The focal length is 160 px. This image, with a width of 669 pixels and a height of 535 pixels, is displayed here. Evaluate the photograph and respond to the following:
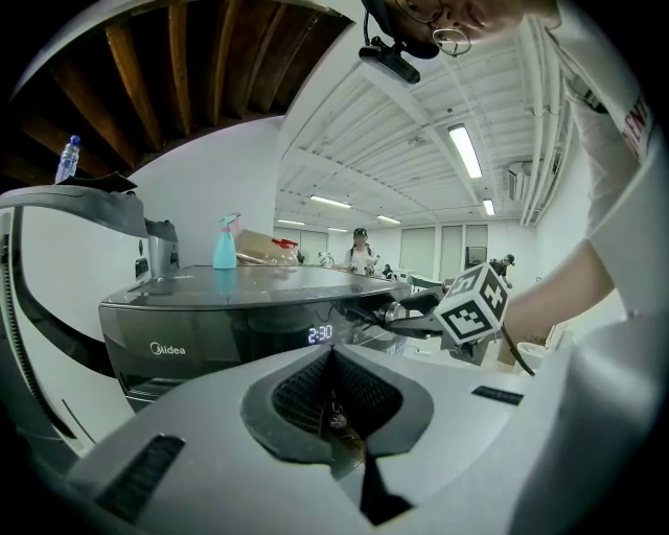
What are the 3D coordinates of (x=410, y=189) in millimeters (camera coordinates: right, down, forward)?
(1911, -1910, 3398)

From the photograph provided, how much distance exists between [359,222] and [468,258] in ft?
13.264

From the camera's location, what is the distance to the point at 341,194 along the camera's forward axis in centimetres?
414.6

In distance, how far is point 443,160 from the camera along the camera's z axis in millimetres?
2026

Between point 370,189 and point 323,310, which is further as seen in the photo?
point 370,189

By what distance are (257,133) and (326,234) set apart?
481.8 cm

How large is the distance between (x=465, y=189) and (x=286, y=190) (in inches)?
174.82

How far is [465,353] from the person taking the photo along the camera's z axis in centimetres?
18.4

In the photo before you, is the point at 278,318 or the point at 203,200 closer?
the point at 278,318

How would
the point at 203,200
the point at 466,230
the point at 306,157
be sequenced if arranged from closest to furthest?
1. the point at 203,200
2. the point at 306,157
3. the point at 466,230

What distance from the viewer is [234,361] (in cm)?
16.4

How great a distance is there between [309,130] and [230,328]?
2552 millimetres

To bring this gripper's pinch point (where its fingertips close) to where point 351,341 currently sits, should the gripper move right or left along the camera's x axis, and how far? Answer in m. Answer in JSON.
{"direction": "right", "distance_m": 0.026}

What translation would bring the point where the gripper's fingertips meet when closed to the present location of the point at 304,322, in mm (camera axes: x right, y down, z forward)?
(-46, 22, 100)

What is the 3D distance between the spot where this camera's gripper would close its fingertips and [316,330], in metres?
0.119

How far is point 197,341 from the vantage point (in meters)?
0.141

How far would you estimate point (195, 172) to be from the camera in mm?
1037

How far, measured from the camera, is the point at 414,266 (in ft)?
16.238

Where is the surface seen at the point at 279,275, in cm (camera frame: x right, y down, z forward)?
(-14.9, 2.2, 43.7)

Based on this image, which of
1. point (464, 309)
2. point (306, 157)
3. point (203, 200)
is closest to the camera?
point (464, 309)

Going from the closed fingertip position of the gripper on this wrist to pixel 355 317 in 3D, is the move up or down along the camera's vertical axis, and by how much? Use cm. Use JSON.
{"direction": "down", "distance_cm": 3.1}

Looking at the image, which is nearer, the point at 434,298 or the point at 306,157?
the point at 434,298

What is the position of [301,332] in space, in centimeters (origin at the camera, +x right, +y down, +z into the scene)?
(-4.2, 9.0, 20.8)

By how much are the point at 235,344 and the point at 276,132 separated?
2.219 meters

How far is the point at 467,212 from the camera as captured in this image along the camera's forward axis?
350.4cm

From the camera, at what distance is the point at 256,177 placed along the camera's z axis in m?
1.474

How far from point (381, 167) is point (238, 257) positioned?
3022 mm
